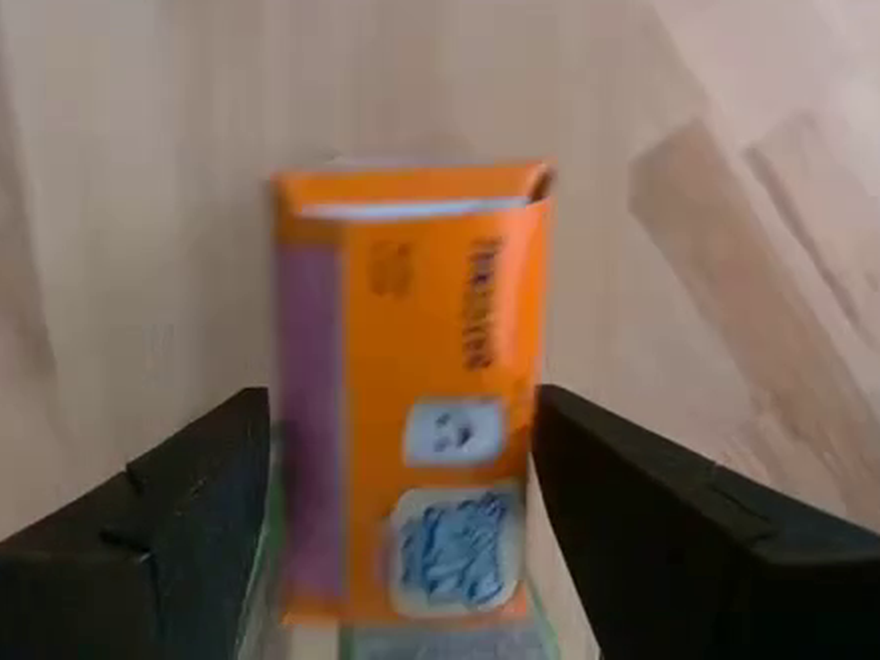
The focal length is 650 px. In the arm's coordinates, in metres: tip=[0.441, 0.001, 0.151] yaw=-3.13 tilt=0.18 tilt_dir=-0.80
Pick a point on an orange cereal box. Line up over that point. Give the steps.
Orange cereal box: pixel (411, 381)
Where the gripper would land: (410, 411)
Gap right in the picture ≈ 0.000 m
Gap up in the picture ≈ 0.012 m
Picture right, in the arm's axes = (cos(yaw), sin(yaw)) = (cos(-3.13), sin(-3.13)) = (-1.000, -0.012)
Picture up, in the arm's axes = (-sin(yaw), cos(yaw)) = (0.012, -1.000)
Move = gap right × picture right + gap up × picture up = 0.000 × (-1.000, -0.012) + 0.012 × (0.012, -1.000) = (0.000, -0.012) m
Goal = tip + move = (0.441, 0.001) + (0.000, -0.012) = (0.441, -0.011) m
Length of the move = √(0.000² + (-0.012)²) = 0.012 m
Lined up before the move (within 0.02 m)? 0.012 < 0.02, so yes
